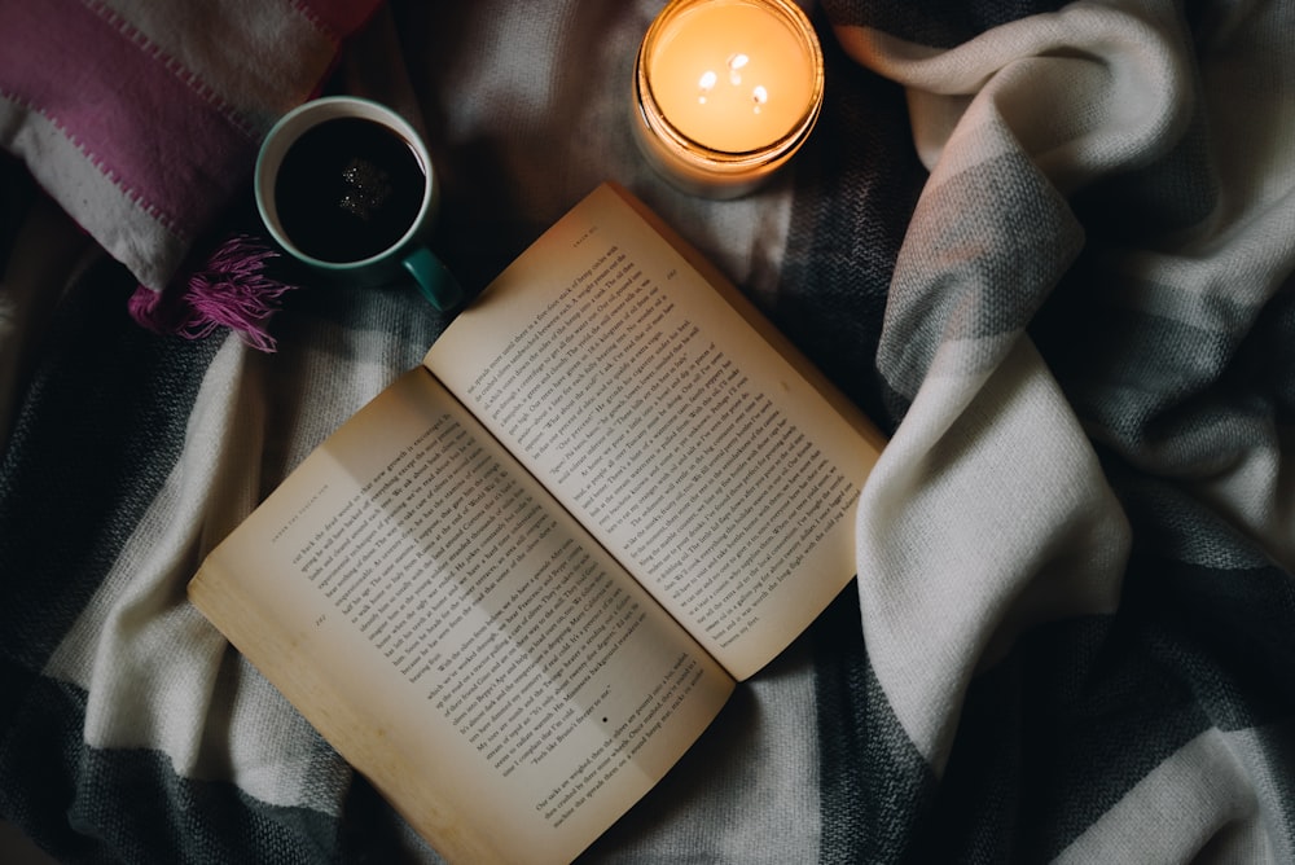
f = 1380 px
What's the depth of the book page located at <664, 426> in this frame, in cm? approx. 60.5 centimetres
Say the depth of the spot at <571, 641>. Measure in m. approx. 0.591 metres
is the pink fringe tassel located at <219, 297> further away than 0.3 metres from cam yes
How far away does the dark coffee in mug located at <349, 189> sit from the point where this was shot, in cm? approx. 60.0 centimetres
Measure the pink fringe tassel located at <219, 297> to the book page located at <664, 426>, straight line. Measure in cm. approx. 20.1 centimetres
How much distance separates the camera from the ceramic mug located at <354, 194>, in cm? approx. 59.9 centimetres
